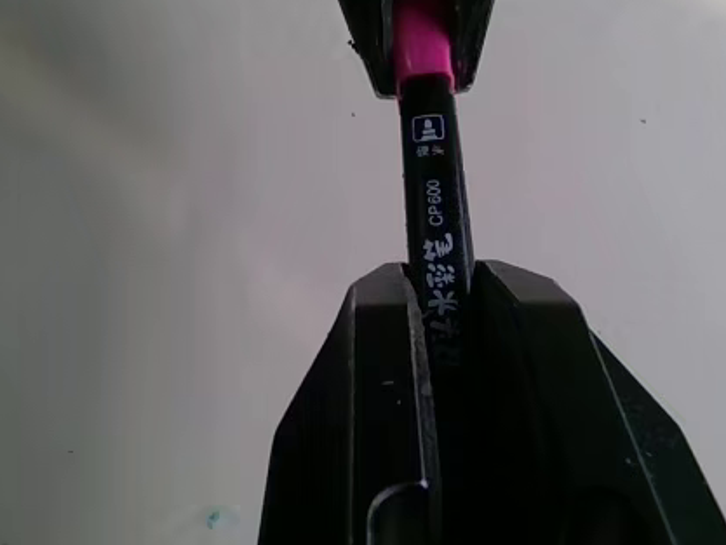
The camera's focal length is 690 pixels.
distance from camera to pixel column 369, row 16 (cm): 10.5
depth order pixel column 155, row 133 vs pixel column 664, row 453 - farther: pixel column 155, row 133
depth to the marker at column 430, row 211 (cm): 9.4
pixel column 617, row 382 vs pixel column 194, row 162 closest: pixel column 617, row 382
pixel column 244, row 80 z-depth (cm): 19.7
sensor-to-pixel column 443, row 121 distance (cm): 10.1
